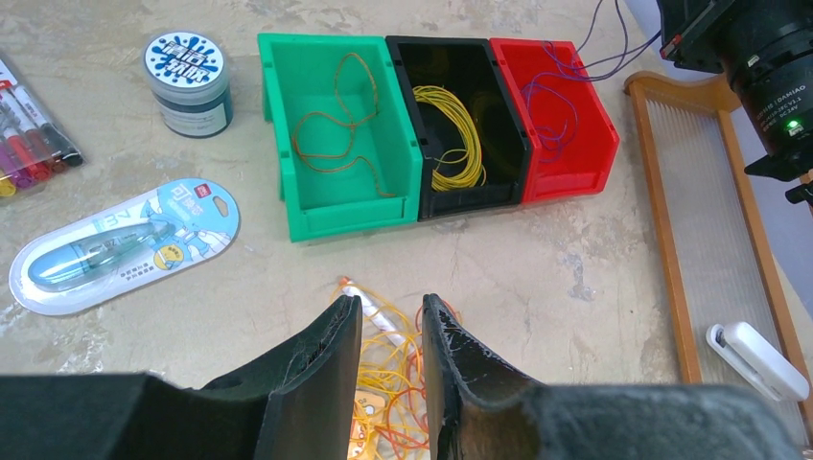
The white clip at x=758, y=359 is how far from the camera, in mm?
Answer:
436 mm
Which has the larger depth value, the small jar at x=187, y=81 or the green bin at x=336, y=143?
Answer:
the green bin
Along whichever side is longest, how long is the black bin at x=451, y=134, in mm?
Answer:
181 mm
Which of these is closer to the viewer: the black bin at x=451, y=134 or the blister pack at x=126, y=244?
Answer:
the blister pack
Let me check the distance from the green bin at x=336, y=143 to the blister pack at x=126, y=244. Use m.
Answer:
0.210 m
